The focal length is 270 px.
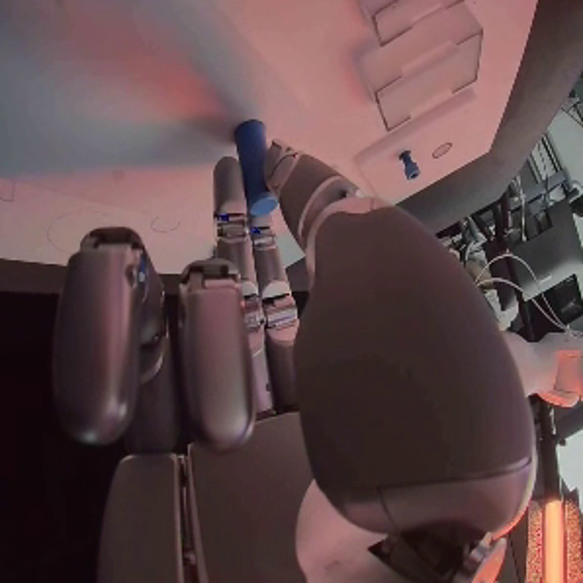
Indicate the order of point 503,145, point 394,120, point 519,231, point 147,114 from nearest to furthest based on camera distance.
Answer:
point 147,114 < point 394,120 < point 503,145 < point 519,231

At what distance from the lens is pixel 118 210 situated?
158 mm

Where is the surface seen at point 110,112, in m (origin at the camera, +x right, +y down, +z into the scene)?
(-0.085, -0.062, 0.093)

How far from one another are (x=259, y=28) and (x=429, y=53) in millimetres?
86

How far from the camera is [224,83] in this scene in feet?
0.348

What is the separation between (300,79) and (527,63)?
208 millimetres

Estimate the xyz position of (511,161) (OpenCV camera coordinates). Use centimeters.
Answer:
(39.0, -17.8, 33.7)

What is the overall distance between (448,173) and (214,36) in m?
0.313

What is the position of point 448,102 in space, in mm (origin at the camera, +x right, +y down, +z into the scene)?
(120, -115, 156)

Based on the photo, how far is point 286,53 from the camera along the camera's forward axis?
0.102 m

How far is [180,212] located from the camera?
190 mm

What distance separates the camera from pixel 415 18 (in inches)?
3.26

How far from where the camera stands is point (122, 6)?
0.194 ft

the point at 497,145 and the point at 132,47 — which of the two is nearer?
the point at 132,47

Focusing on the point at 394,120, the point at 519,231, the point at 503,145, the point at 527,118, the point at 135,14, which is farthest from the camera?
the point at 519,231

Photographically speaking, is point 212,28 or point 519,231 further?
point 519,231

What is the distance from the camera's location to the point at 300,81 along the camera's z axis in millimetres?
119

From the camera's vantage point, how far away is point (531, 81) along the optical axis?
0.151m

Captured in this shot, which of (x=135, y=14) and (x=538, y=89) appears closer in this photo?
(x=135, y=14)

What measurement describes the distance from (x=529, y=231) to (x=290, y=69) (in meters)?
1.663

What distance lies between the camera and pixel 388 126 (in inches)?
5.51

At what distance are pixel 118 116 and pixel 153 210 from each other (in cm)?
8.1

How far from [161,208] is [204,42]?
0.373ft
